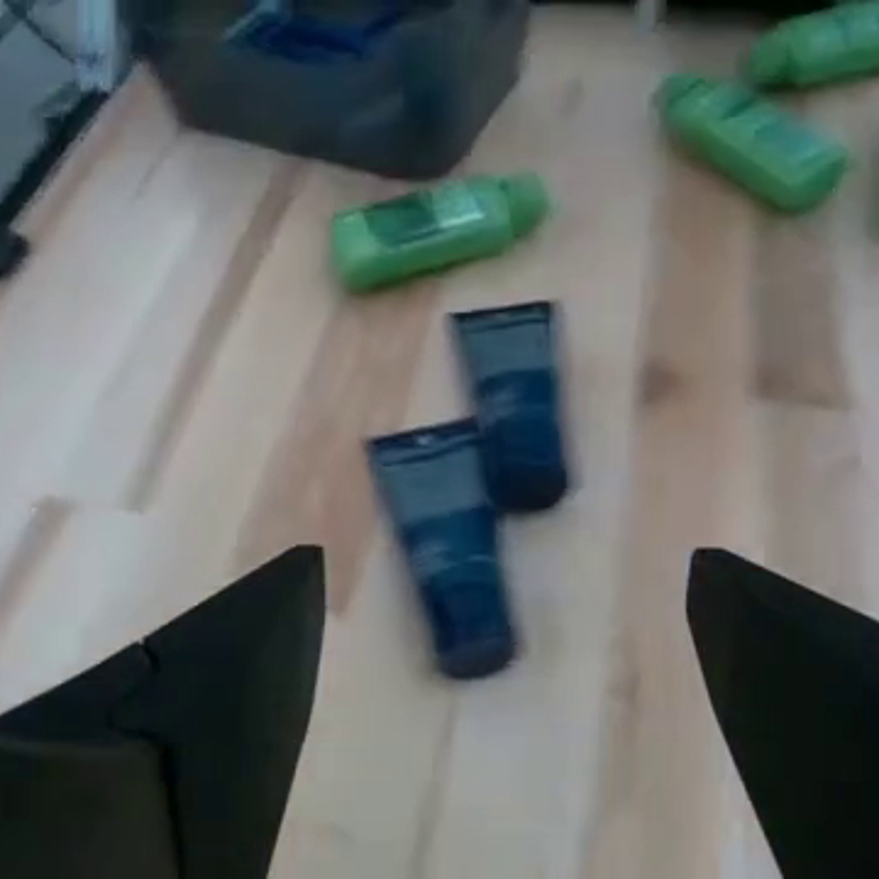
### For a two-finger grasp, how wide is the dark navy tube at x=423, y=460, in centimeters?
~3.0 cm

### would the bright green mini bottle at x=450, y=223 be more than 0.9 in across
yes

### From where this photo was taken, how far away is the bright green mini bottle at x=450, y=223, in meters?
~0.349 m

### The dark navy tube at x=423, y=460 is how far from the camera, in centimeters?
~29.4 cm

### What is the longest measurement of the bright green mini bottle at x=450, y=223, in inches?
~4.0 in

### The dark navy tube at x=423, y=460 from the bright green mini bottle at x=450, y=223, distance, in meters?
~0.117 m

